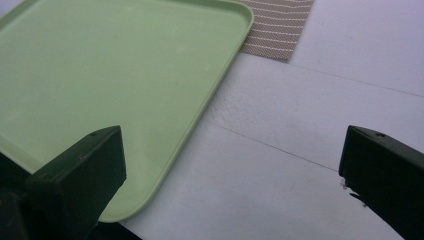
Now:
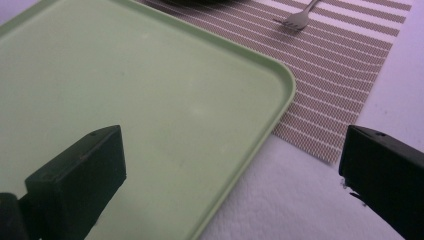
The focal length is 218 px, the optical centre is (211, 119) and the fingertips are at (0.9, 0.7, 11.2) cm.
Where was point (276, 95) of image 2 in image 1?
[240, 28]
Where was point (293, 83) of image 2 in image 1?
[252, 18]
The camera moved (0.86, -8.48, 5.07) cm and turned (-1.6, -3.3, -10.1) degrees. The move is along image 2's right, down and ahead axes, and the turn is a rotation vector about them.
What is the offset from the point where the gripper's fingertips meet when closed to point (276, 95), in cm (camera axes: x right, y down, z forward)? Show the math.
Match in image 1: (240, 28)
Lens distortion: small
Without the rotation = (240, 28) rotated by (1.6, 3.3, 10.1) degrees = (270, 27)
Parallax in y = 27 - 95 = -68 px
Pixels from centre = 27 - 119 = -92 px
Depth = (focal length * move down - pixels from centre * move ahead) / parallax = (218 * (-8.48) - (-92) * 5.07) / (-68) = (-1848.64 - (-466.44)) / (-68) = -1382.2 / (-68) = 20.3 cm
Right of the camera = (x - centre x) * depth / focal length = (276 - 211) * 20.3 / 218 = 6.1 cm
Down from the camera = (y - centre y) * depth / focal length = (95 - 119) * 20.3 / 218 = -2.2 cm
From the fingertips = (right, down, depth) - fingertips = (6.1, -2.2, 20.3) - (0.9, 0.7, 11.2) = (5.2, -2.9, 9.1) cm
Is that point where the fingertips would close? no
